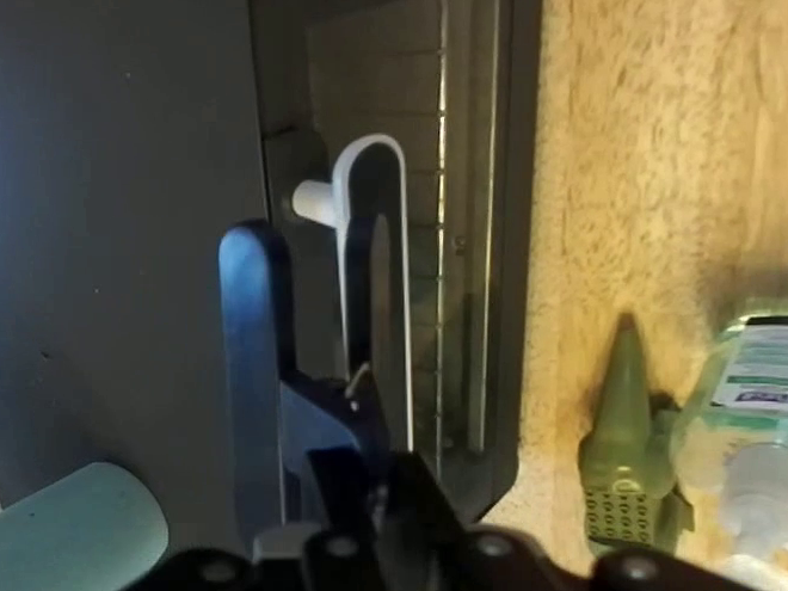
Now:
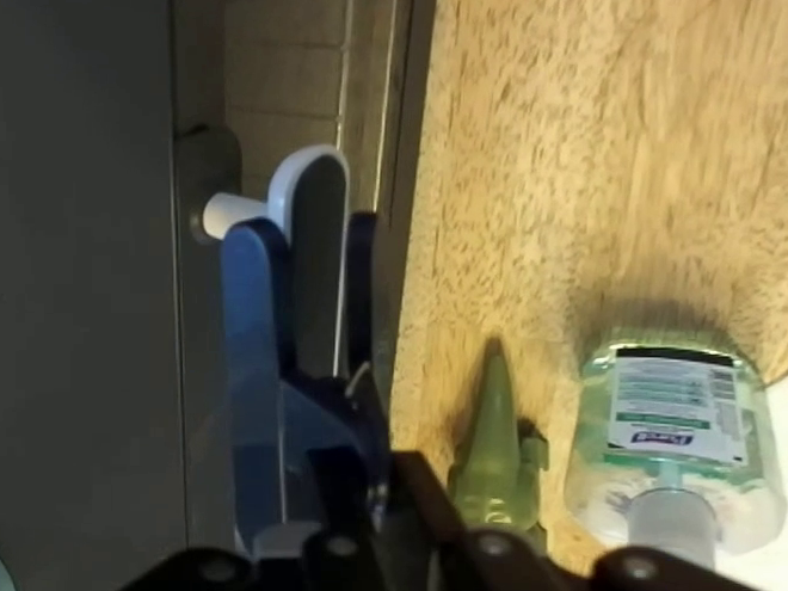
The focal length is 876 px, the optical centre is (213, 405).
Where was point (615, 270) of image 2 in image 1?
[744, 241]
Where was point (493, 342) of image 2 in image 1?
[625, 317]
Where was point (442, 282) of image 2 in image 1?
[571, 261]
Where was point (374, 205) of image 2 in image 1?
[490, 192]
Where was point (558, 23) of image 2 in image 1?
[668, 8]
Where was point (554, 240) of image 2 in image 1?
[680, 215]
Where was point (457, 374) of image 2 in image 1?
[592, 350]
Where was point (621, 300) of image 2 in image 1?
[753, 270]
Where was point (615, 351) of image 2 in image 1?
[746, 321]
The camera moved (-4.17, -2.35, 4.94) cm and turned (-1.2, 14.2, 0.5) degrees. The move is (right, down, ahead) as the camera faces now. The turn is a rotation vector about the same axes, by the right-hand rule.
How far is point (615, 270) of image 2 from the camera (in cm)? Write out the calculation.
Same point in image 1: (744, 241)
Lens distortion: small
Corrected for the turn = (744, 241) rotated by (1.2, -14.2, -0.5) degrees = (481, 237)
Disparity in x = 481 - 615 = -134 px
Pixels from centre = 481 - 213 = 268 px
Depth = (focal length · move right - pixels from centre · move ahead) / disparity = (876 · (-4.17) - 268 · 4.94) / (-134) = (-3652.92 - 1323.92) / (-134) = -4976.84 / (-134) = 37.1 cm
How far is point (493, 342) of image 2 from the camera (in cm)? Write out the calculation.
Same point in image 1: (625, 317)
Lens distortion: small
Corrected for the turn = (625, 317) rotated by (1.2, -14.2, -0.5) degrees = (383, 304)
Disparity in x = 383 - 493 = -110 px
Pixels from centre = 383 - 213 = 170 px
Depth = (focal length · move right - pixels from centre · move ahead) / disparity = (876 · (-4.17) - 170 · 4.94) / (-110) = (-3652.92 - 839.8) / (-110) = -4492.72 / (-110) = 40.8 cm
